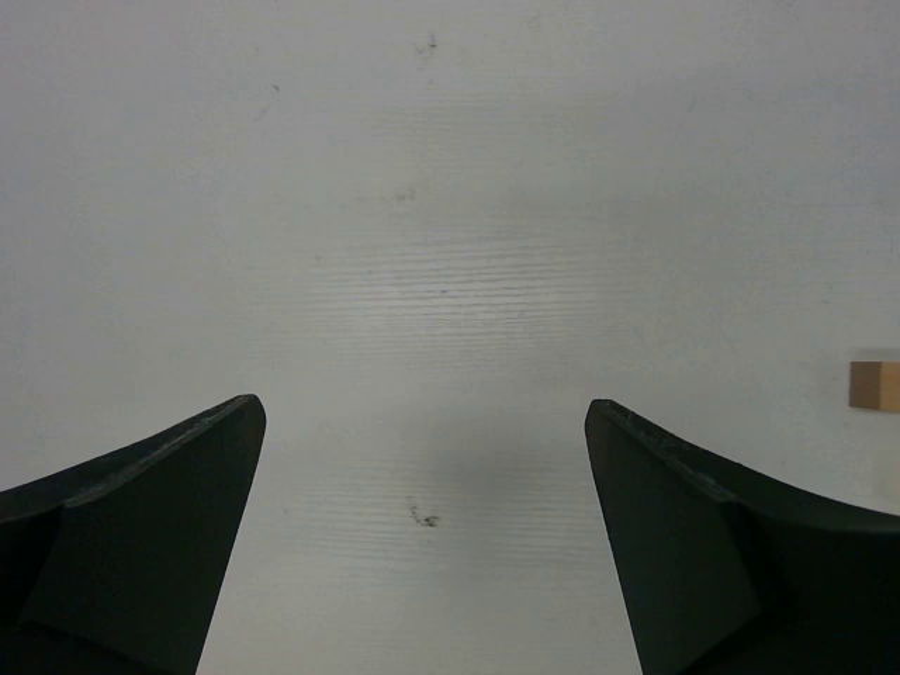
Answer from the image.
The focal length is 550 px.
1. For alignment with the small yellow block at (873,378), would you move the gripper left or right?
Right
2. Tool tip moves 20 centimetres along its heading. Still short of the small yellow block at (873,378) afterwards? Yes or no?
No
